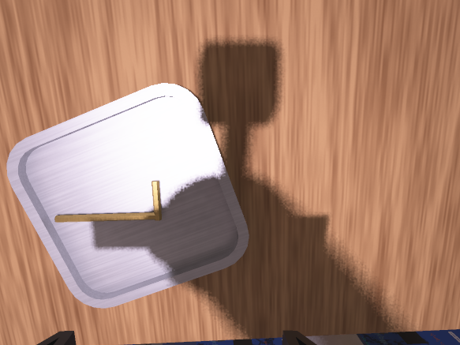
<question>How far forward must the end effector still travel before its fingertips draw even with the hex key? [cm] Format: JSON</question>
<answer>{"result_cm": 9.5}</answer>
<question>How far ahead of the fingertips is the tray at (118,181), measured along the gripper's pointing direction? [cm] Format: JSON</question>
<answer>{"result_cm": 9.9}</answer>
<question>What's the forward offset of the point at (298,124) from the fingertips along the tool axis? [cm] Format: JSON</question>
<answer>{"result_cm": 10.3}</answer>
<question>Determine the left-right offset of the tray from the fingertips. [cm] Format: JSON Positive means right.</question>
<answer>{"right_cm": -4.7}</answer>
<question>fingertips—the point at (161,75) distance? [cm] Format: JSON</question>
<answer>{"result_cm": 14.0}</answer>
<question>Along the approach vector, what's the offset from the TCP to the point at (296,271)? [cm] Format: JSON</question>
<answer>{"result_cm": 10.1}</answer>
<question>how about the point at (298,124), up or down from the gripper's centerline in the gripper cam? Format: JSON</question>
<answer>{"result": "up"}</answer>
